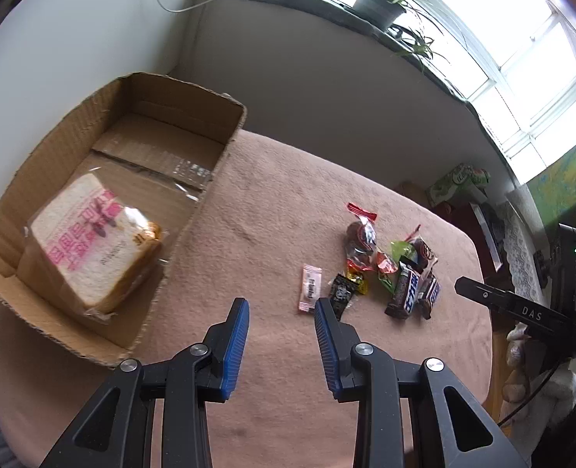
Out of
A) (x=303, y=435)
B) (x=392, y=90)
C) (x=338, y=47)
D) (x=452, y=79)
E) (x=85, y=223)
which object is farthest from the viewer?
(x=452, y=79)

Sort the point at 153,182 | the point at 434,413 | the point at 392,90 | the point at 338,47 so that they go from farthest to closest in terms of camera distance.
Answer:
1. the point at 392,90
2. the point at 338,47
3. the point at 153,182
4. the point at 434,413

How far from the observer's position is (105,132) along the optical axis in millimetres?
200

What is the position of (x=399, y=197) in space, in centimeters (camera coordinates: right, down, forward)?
(19.6, -6.6, 38.2)

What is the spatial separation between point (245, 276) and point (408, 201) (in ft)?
1.075

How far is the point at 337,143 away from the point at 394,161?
0.246m

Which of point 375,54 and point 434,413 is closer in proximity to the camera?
point 434,413

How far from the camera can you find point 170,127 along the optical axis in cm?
24.4

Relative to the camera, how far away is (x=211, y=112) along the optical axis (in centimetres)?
23.2

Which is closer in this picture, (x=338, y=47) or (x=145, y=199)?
(x=145, y=199)

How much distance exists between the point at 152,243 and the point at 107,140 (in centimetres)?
16.5

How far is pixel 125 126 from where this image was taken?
0.216 meters

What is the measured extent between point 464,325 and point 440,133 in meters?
0.679

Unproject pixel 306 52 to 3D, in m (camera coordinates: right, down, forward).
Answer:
(0.052, -0.488, 0.505)

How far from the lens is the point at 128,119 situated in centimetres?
22.2

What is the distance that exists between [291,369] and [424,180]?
1006 mm

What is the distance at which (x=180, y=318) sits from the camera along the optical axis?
0.171 m

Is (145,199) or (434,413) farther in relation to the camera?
(145,199)

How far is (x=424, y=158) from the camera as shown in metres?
0.802

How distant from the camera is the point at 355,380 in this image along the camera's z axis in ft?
0.208

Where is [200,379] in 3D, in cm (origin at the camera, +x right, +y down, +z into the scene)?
(-2.8, 4.7, 6.3)

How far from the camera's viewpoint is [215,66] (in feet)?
1.782
